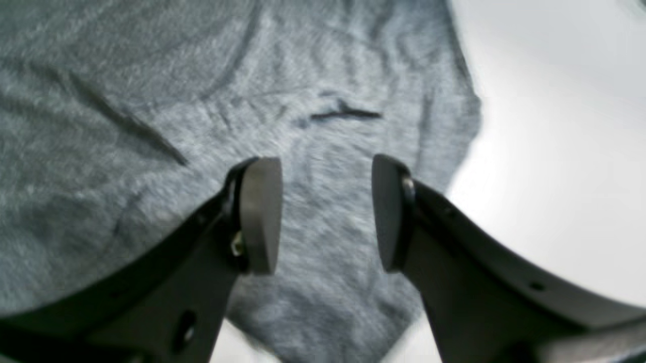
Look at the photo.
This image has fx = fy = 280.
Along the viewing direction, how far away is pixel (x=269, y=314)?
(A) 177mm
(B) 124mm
(A)
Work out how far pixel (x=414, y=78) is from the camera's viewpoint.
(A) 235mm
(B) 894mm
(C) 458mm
(A)
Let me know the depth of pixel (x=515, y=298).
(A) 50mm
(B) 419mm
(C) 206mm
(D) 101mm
(A)
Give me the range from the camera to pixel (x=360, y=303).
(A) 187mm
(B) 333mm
(A)
